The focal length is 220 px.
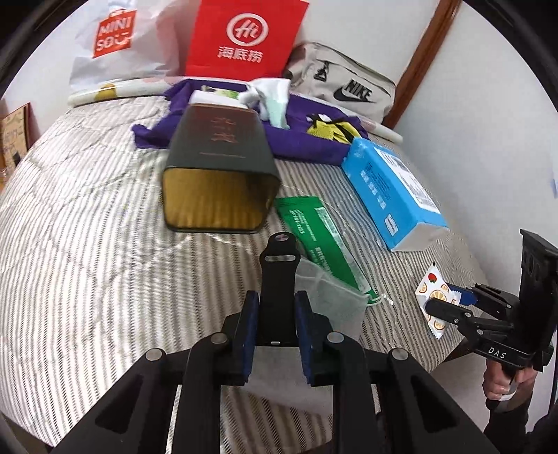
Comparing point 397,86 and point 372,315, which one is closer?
point 372,315

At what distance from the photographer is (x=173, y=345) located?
0.365 feet

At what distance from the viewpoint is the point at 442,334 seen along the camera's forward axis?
0.16 metres

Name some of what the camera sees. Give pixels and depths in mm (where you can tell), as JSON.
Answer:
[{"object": "striped bed", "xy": [87, 262]}, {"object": "purple cloth", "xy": [299, 115], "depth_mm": 376}, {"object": "black strap", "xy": [279, 279], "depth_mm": 123}, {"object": "dark tin", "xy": [219, 168], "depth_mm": 120}]

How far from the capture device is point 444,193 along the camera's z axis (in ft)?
1.75

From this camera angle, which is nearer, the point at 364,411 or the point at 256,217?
the point at 364,411

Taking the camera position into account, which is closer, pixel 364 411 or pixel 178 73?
pixel 364 411

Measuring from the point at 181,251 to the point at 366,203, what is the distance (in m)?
0.22

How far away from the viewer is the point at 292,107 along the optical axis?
1.234 feet

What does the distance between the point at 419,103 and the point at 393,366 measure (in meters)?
0.88

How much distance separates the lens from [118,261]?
0.13 m

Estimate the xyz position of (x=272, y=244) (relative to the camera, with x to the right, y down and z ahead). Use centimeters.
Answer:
(-0.2, 0.1, 14.0)

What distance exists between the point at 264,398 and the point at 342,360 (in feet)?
0.27

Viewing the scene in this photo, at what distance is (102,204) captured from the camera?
14.6 cm

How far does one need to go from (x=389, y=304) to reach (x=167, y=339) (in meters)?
0.19

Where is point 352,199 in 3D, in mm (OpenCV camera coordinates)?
(100, -55, 263)

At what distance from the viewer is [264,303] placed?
11.3 centimetres

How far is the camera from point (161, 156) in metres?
0.20
